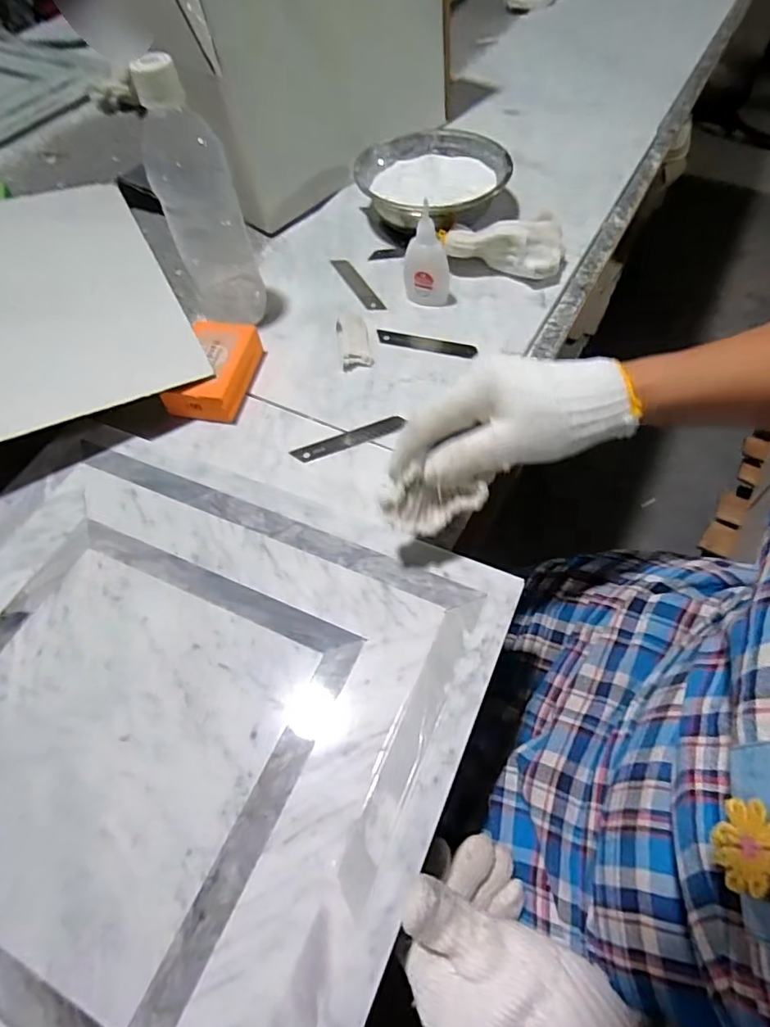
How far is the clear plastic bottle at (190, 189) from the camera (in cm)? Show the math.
Endpoints: (150, 52), (240, 323)
Actual size ≈ 24.8 cm
Size in pixels = sqrt((240 - 150)^2 + (323 - 52)^2) = 286 px
Focal length ≈ 550 px
Depth = focal length * actual size / size in pixels = 550 * 24.8 / 286 = 47.7 cm
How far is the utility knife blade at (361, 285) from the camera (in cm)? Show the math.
Endpoints: (336, 259), (378, 310)
Actual size ≈ 6.9 cm
Size in pixels = sqrt((378 - 336)^2 + (310 - 259)^2) = 66 px
Depth = focal length * actual size / size in pixels = 550 * 6.9 / 66 = 57.5 cm
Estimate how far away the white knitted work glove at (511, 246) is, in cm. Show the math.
Endpoints: (446, 254), (564, 251)
Actual size ≈ 11.9 cm
Size in pixels = sqrt((564 - 446)^2 + (254 - 251)^2) = 118 px
Depth = focal length * actual size / size in pixels = 550 * 11.9 / 118 = 55.5 cm
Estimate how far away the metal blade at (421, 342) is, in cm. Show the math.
Endpoints: (377, 336), (477, 353)
Actual size ≈ 9.5 cm
Size in pixels = sqrt((477 - 377)^2 + (353 - 336)^2) = 101 px
Depth = focal length * actual size / size in pixels = 550 * 9.5 / 101 = 51.7 cm
